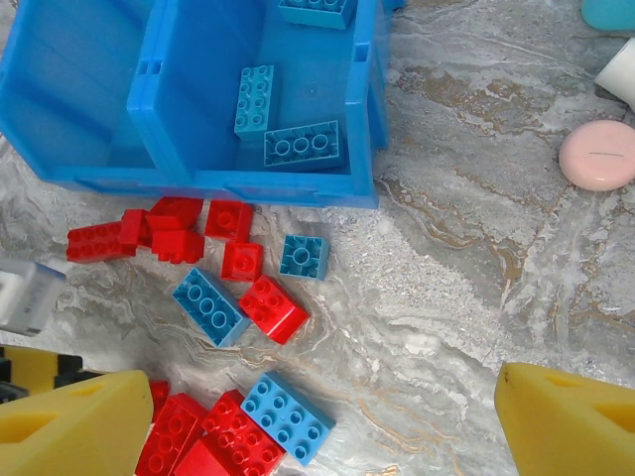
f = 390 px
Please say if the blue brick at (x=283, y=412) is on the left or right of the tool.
left
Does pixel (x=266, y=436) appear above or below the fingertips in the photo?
below
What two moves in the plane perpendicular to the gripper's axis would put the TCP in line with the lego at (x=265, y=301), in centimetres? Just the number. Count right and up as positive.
[-4.2, -10.1]
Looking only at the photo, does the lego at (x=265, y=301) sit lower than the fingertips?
no
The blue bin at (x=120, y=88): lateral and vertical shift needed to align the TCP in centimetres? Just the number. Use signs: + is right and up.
[-21.1, 4.2]
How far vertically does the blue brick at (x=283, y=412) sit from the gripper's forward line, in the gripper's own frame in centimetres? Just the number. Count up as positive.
-16.1
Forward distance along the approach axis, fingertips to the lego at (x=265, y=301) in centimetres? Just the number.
18.2
